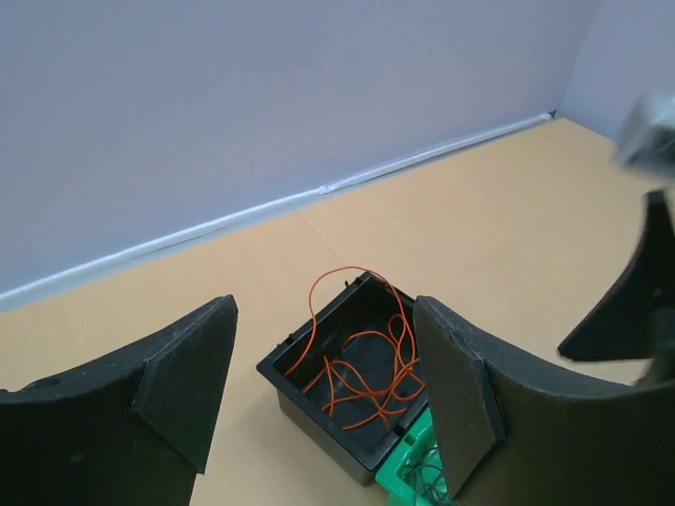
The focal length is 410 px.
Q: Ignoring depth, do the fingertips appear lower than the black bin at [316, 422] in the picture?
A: No.
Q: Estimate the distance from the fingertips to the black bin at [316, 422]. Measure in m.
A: About 0.183 meters.
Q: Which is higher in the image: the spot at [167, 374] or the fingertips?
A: The fingertips.
